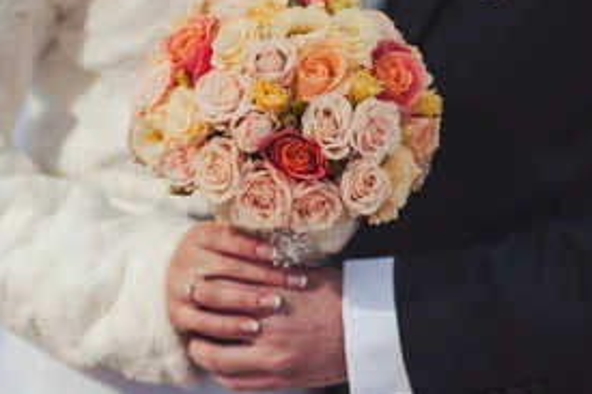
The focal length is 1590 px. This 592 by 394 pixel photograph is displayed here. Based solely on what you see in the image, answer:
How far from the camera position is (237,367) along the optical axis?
1.78 meters

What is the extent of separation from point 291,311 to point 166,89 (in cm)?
29

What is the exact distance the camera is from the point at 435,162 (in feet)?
5.99

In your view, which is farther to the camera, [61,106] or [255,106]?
[61,106]

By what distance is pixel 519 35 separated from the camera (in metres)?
1.72

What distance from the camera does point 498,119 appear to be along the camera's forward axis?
5.80 ft

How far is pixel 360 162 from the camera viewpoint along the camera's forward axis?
1577 mm

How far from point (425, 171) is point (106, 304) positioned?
472mm

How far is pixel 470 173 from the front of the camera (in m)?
1.81

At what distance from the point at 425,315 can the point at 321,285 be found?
0.40 feet

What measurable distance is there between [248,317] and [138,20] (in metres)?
0.43

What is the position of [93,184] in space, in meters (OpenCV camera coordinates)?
(-0.26, -0.02, 2.05)

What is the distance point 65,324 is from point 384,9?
1.81ft

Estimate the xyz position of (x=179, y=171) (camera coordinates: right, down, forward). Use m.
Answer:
(-0.12, -0.03, 1.62)

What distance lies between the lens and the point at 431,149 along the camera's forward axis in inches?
64.1

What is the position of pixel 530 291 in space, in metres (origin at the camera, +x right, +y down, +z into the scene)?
(0.25, 0.10, 1.70)

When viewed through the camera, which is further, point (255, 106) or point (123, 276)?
point (123, 276)

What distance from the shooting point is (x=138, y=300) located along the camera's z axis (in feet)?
6.17

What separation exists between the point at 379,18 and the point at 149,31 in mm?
424

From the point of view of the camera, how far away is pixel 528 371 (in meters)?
1.73

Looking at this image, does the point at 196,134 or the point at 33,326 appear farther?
the point at 33,326
